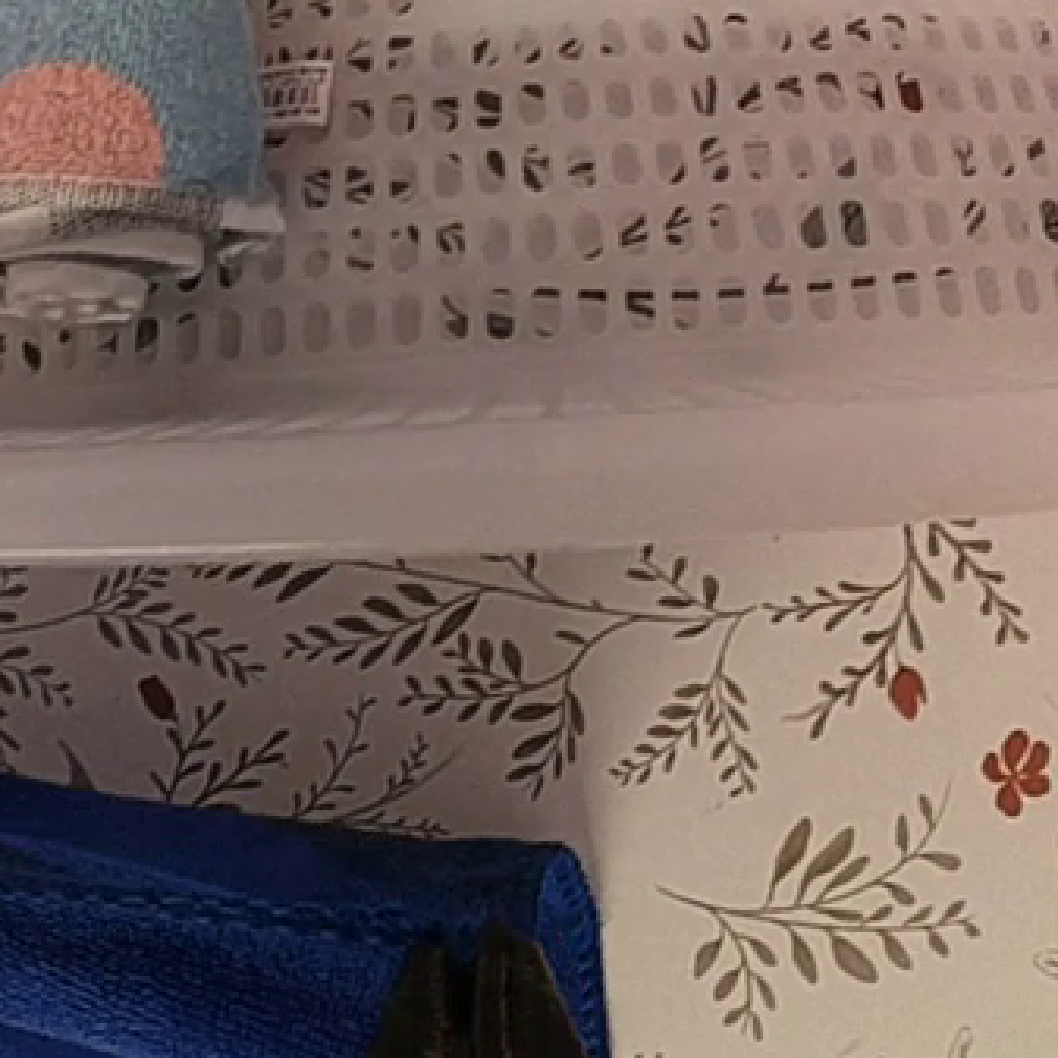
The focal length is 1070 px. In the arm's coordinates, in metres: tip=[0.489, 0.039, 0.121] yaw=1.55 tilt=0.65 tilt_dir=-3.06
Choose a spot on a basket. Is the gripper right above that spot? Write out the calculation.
Basket: pixel (770, 64)
Spot straight below the gripper: (518, 813)
Offset right in the picture ~ 0.063 m
Offset up in the picture ~ 0.158 m
Picture right, in the arm's axes = (cos(yaw), sin(yaw)) = (cos(1.55), sin(1.55)) = (0.021, 1.000)
Picture up, in the arm's axes = (-sin(yaw), cos(yaw)) = (-1.000, 0.021)
Move = offset right * picture right + offset up * picture up = 0.063 * (0.021, 1.000) + 0.158 * (-1.000, 0.021) = (-0.157, 0.066) m
New position = tip + move = (0.489, 0.039) + (-0.157, 0.066) = (0.332, 0.105) m
Distance to move = sqrt((-0.157)**2 + 0.066**2) = 0.170 m
Lined up (within 0.02 m)? 0.170 >= 0.02, so no
